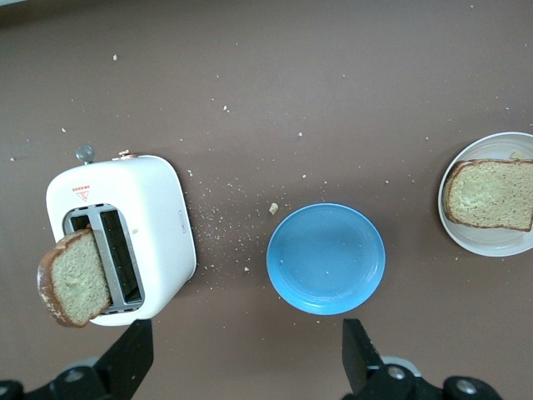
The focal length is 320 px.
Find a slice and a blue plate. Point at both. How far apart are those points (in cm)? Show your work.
Slice: at (71, 277), depth ≈ 38.2 cm
Blue plate: at (326, 250), depth ≈ 55.6 cm
Difference across the image ≈ 33.6 cm
Depth difference = 55.6 − 38.2 = 17.4 cm
Distance = √(difference across the image² + depth difference²) = √(33.6² + 17.4²) = 37.8 cm
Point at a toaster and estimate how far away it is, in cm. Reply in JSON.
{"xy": [128, 196], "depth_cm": 40.4}
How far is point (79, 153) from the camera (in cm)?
41.7
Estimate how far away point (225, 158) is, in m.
0.546
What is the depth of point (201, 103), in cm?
53.2
